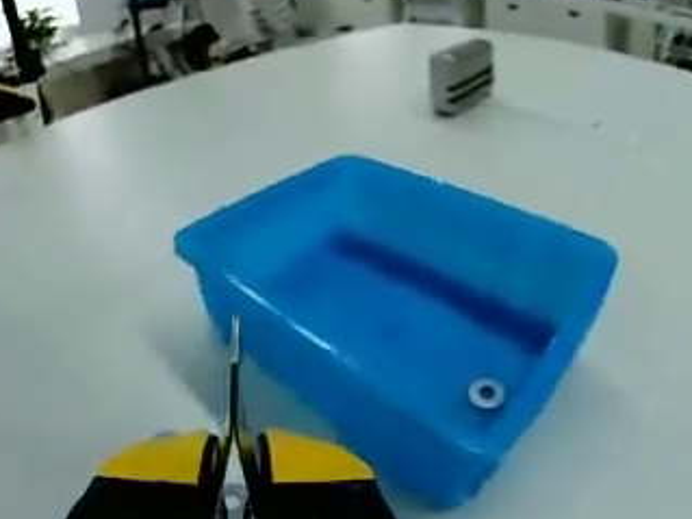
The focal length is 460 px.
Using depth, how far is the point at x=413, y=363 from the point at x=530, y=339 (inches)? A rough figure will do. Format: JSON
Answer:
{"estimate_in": 2}
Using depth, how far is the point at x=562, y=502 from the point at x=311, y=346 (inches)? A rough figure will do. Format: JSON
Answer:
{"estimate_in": 5}
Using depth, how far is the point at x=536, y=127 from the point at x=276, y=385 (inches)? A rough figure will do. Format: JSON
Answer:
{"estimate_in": 15}
